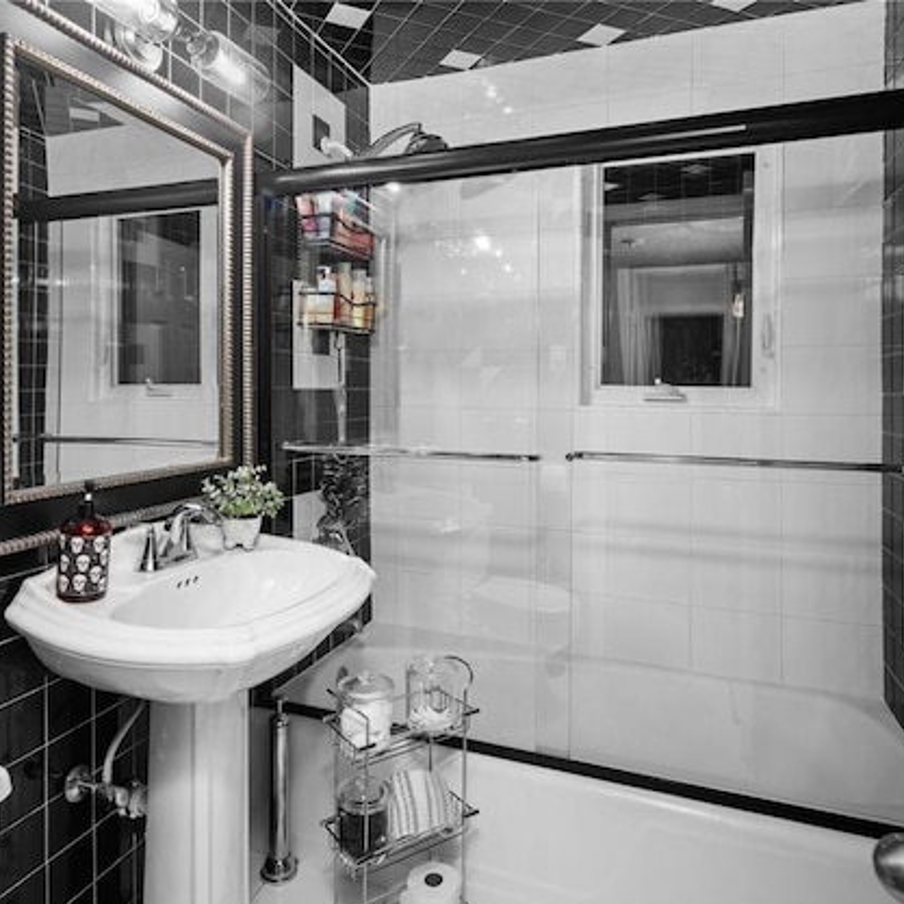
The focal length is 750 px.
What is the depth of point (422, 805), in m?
1.883
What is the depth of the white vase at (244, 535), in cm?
171.9
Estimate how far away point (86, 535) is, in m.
1.298
